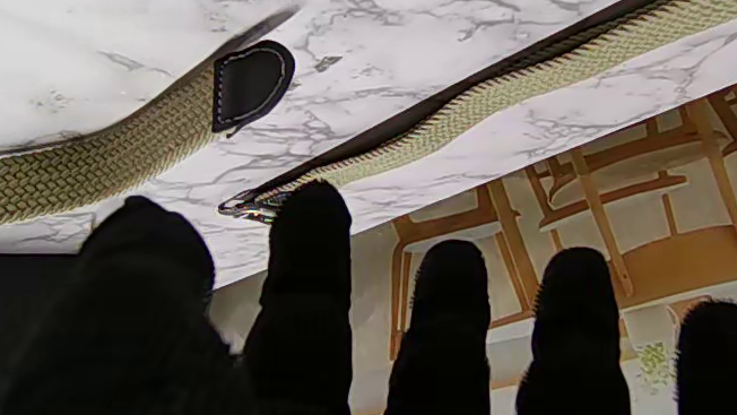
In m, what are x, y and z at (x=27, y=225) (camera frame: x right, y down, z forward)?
(-0.209, 0.011, 0.403)

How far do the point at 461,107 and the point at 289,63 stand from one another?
10.6cm

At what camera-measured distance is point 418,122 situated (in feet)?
1.14

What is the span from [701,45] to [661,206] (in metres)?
0.31

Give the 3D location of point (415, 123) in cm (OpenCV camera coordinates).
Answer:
(2.8, -4.8, 34.9)

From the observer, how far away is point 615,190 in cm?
63.0

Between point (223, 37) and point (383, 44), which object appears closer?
point (223, 37)

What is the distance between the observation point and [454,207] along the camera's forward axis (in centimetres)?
71.8

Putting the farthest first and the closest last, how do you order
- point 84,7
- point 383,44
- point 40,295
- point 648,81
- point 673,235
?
point 673,235
point 40,295
point 648,81
point 383,44
point 84,7

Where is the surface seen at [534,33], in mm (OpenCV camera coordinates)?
(77, -81, 279)

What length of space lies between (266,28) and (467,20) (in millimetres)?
85

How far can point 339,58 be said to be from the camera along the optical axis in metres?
0.27

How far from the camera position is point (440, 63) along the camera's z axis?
0.29 m

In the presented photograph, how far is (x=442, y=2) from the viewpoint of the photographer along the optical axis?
0.792ft

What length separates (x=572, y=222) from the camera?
64.7cm

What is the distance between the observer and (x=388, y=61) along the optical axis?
281mm

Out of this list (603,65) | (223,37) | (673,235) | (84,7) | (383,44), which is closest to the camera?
(84,7)

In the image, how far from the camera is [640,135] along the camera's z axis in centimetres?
62.7

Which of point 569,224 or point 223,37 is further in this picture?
point 569,224

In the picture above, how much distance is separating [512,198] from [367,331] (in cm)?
23.4

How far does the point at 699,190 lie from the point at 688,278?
3.55 inches

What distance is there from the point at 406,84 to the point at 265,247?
322 millimetres

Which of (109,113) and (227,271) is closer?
(109,113)
